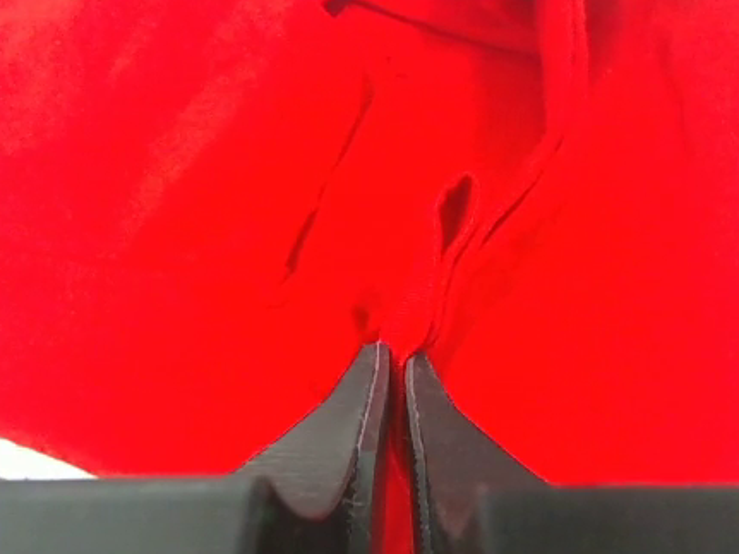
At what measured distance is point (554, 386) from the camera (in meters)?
0.187

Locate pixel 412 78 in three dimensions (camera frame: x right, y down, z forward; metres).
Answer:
(0.015, -0.069, 0.232)

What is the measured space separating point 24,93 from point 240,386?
0.141 meters

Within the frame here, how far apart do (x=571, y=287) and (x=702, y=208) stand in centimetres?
4.3

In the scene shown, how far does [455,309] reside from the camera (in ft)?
0.638

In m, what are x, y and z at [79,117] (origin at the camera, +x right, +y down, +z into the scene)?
(-0.107, -0.059, 0.252)

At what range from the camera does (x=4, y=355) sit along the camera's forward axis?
242 mm

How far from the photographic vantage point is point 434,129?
22.7 centimetres

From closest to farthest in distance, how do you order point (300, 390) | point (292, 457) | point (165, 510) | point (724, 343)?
point (165, 510) → point (292, 457) → point (724, 343) → point (300, 390)

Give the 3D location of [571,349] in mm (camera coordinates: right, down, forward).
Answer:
(57, 20, 188)

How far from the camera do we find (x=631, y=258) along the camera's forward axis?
190 millimetres

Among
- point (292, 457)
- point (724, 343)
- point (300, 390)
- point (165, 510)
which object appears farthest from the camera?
point (300, 390)

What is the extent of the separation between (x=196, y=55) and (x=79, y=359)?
11.5cm

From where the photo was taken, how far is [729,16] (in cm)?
19.5

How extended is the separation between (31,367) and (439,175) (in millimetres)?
157

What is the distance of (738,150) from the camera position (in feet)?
0.617

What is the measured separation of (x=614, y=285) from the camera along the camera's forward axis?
0.190 metres

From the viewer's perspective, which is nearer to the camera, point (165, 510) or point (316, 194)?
point (165, 510)

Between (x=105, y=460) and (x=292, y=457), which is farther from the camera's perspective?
(x=105, y=460)

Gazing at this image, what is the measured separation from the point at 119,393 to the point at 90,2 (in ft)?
0.482

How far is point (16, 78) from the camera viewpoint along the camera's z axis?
0.851ft

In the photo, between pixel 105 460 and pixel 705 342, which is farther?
pixel 105 460

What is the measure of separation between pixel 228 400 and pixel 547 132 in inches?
5.20
